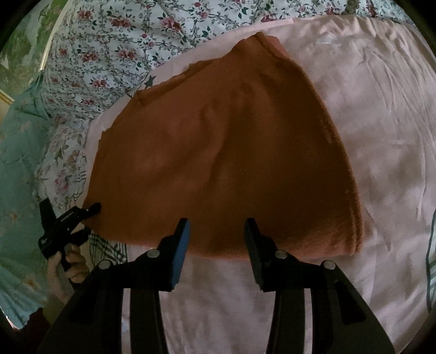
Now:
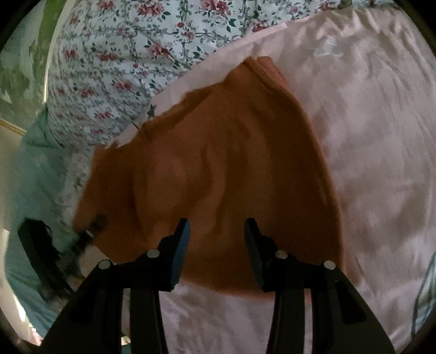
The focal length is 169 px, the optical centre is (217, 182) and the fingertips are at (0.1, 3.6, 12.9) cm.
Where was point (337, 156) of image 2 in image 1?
[337, 115]
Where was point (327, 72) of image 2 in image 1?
[327, 54]
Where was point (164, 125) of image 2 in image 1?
[162, 90]
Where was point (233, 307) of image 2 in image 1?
[227, 276]
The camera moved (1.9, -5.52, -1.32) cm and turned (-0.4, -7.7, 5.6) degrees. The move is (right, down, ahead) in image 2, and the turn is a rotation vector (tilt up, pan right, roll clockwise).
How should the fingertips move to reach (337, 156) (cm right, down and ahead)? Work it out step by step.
In image 1: (337, 115)
Lens distortion: too large to triangulate
Estimated depth ~ 12.1 cm
Right of the camera ~ 10.7 cm
Down from the camera ~ -2.3 cm
From the fingertips = (right, down, depth) - fingertips = (10.7, -2.3, 12.1) - (0.1, 3.6, 12.9) = (10.6, -5.9, -0.8) cm
Between the fingers? no
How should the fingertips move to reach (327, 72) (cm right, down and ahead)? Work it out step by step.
In image 1: (327, 54)
Lens distortion: too large to triangulate
Estimated depth ~ 12.5 cm
Right of the camera ~ 12.0 cm
Down from the camera ~ -12.0 cm
From the fingertips = (right, down, depth) - fingertips = (12.0, -12.0, 12.5) - (0.1, 3.6, 12.9) = (11.9, -15.6, -0.4) cm
Between the fingers? no
